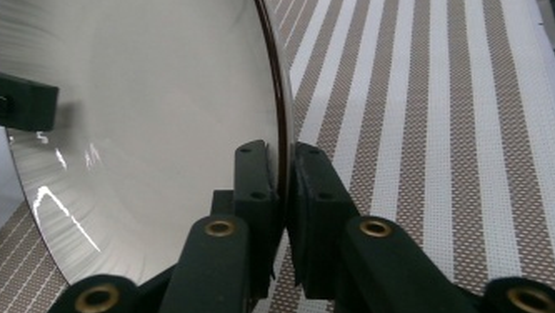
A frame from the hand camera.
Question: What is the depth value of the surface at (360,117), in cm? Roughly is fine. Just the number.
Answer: 21

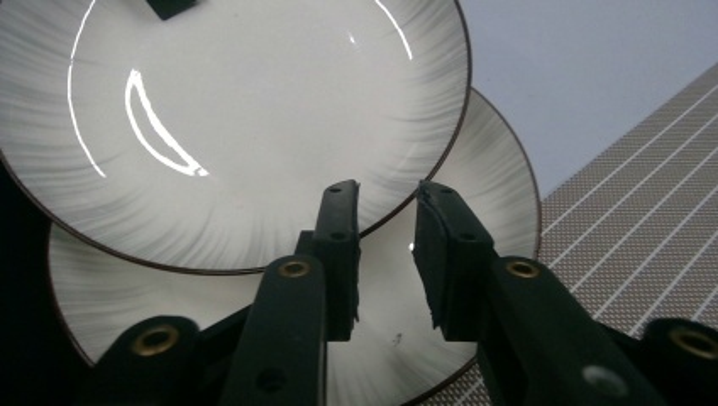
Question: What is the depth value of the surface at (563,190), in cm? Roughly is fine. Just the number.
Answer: 19

